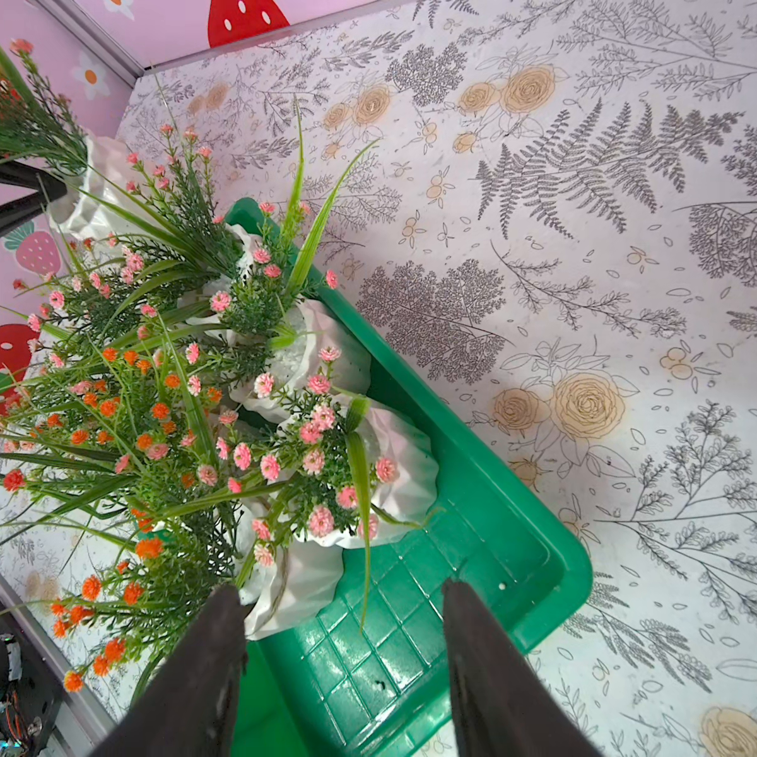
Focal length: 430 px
**Question:** What's the along-axis gap between the gripper tips and the green storage box at column 344, row 689 in m? Answer in a sentence.
**Answer:** The green storage box at column 344, row 689 lies ahead of the gripper tips, along the gripper axis, by 0.108 metres.

**Question:** Say whether I should move up or down, in my camera's view, to point at the green storage box at column 344, row 689. Answer in a sentence.
**Answer:** To aim directly at the green storage box at column 344, row 689, the end effector must shift, in its own camera frame, down.

**Question:** Which direction and how far sideways to align the fingertips with the green storage box at column 344, row 689 in m? Answer in a sentence.
**Answer:** I need to move sideways to line up with the green storage box at column 344, row 689, and the move is 0.002 metres to the right.

**Question:** how far in front of the tool tip is the white pot at column 294, row 364, along the approach
Report lengths in m. Answer in a sentence.
**Answer:** The gripper's remaining advance to be level with the white pot at column 294, row 364 is 0.187 metres.

**Question:** For the next grasp on the white pot at column 294, row 364, shift left or shift right? Answer in a sentence.
**Answer:** Relative to the end effector, the white pot at column 294, row 364 falls on the left.

